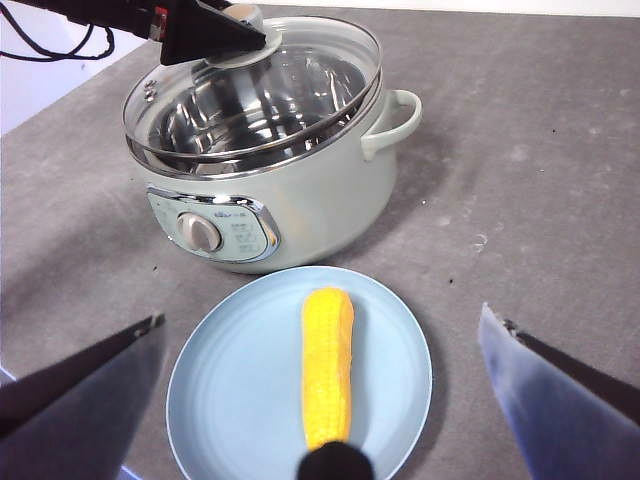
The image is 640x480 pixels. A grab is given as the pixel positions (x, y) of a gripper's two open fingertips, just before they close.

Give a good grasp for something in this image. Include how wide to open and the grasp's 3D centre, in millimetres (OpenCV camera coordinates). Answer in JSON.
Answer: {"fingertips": [[292, 372], [365, 364]], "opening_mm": 57, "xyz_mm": [1, 99, 344]}

